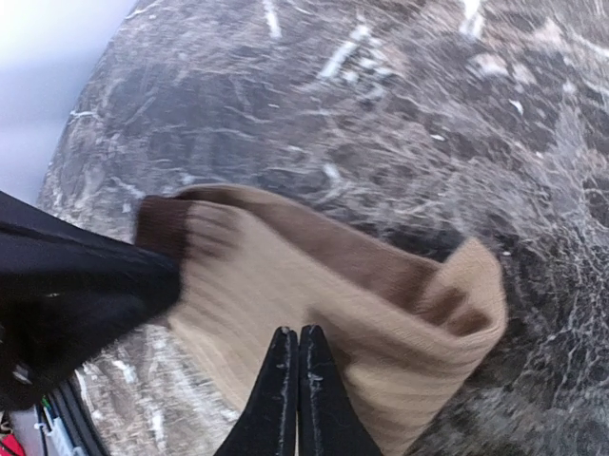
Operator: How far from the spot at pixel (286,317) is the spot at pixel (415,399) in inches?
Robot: Around 2.2 inches.
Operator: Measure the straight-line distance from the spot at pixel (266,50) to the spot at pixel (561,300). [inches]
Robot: Around 8.0 inches.
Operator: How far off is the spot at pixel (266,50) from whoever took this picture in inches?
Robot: Around 7.3 inches.
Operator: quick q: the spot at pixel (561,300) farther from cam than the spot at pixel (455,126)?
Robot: No.
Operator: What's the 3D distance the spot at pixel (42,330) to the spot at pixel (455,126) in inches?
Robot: Around 6.5 inches.
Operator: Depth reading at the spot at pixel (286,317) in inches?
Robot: Around 4.7 inches.
